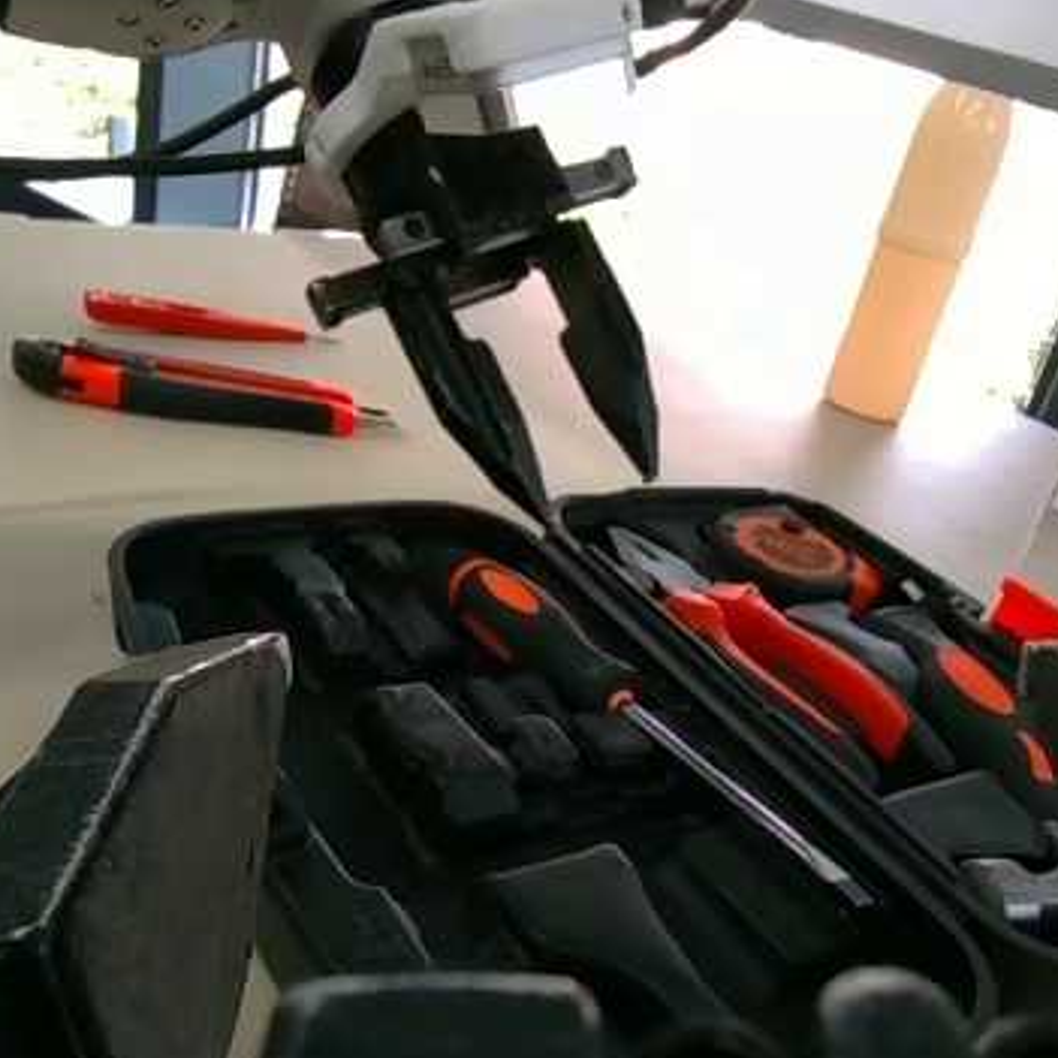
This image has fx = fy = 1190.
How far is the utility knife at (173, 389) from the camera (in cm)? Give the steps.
Real size ~ 13.9 cm
Edge pixels: (13, 362), (370, 423)
Size in the image = sqrt((370 - 13)**2 + (423 - 362)**2) = 362 px
Depth = focal length * real size / size in the image = 1190 * 13.9 / 362 = 45.7 cm
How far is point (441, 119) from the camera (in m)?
0.30
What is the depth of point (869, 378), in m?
0.70
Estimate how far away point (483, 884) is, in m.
0.25
